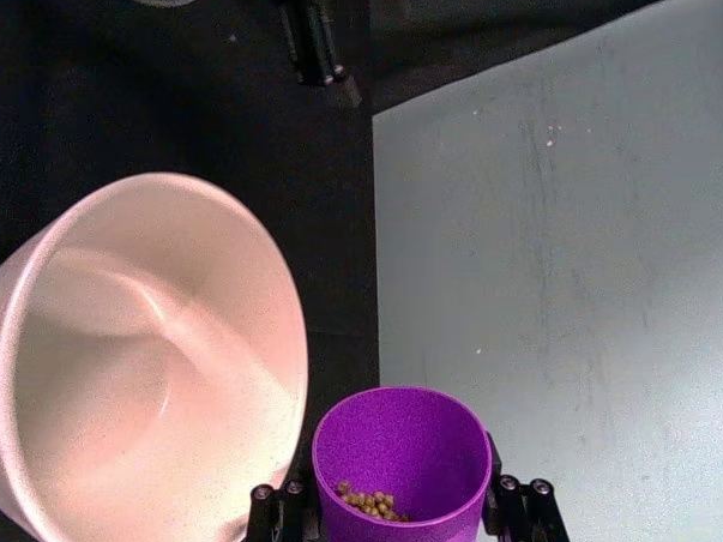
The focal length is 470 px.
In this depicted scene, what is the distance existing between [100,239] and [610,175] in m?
0.717

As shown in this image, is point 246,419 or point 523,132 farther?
point 523,132

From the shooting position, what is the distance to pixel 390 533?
121 mm

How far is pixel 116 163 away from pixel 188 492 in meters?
0.162

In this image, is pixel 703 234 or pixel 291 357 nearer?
pixel 291 357

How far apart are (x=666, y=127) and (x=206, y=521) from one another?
780 millimetres

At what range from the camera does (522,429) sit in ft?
2.259

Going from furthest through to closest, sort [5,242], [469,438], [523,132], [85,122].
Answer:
[523,132]
[85,122]
[5,242]
[469,438]

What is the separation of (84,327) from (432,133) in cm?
74.3

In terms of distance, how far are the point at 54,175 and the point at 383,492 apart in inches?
7.60

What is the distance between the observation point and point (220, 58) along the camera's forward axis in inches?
12.70

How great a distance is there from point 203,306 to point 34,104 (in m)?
0.114

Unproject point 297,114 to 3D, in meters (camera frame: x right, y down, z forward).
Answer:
(-0.054, -0.133, 0.404)

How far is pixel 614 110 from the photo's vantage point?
72.2 centimetres

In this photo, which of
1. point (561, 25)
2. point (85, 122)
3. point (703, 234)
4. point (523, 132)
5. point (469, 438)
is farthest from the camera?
point (523, 132)

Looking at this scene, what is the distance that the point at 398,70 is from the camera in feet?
2.524

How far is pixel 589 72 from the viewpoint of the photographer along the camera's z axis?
0.750 m

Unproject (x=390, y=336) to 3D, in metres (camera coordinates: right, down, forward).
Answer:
(0.049, 0.112, 0.807)

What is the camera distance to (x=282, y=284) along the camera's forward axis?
22.4cm

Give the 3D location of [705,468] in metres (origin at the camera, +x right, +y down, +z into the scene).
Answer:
(0.436, 0.250, 0.588)

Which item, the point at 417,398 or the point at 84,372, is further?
the point at 84,372

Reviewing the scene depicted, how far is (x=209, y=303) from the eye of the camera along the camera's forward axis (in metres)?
0.231

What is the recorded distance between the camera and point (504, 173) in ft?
2.544
